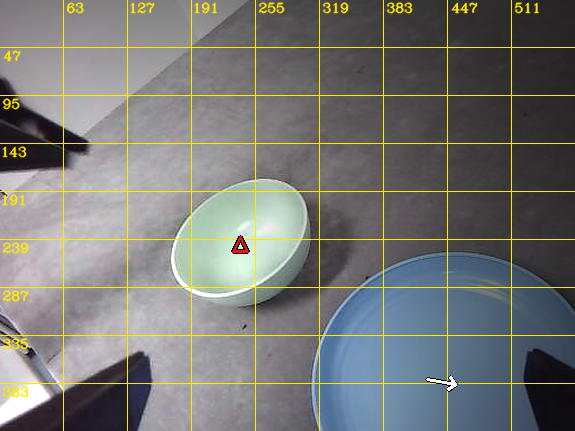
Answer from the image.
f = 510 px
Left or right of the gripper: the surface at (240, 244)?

Left for the surface at (240, 244).

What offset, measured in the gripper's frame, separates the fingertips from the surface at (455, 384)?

Shift 8.7 centimetres to the right, 16.0 centimetres down and 20.9 centimetres forward.

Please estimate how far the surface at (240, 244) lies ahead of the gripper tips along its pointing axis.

38.5 centimetres ahead.

